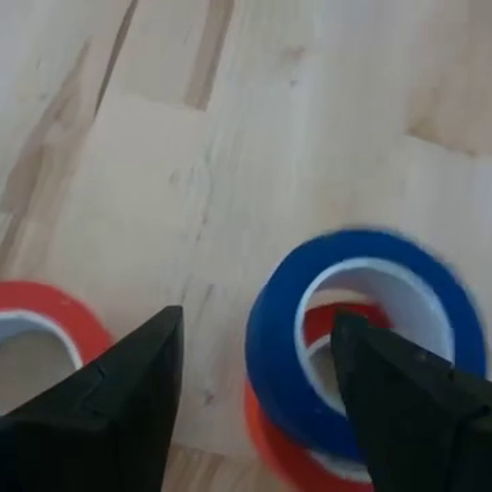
Prompt: how far the red roll seen at <3, 357> from gripper fingers
[millimeters]
Response: ~93 millimeters

Prompt: Should the arm shift up or down, in the image from its camera, to be aimed at the blue-with-red tape roll seen at <274, 342>?
Response: Down

Prompt: what's the side-to-side gap from the fingers to the blue-with-red tape roll seen at <274, 342>
[millimeters]
Response: Right by 6 millimeters

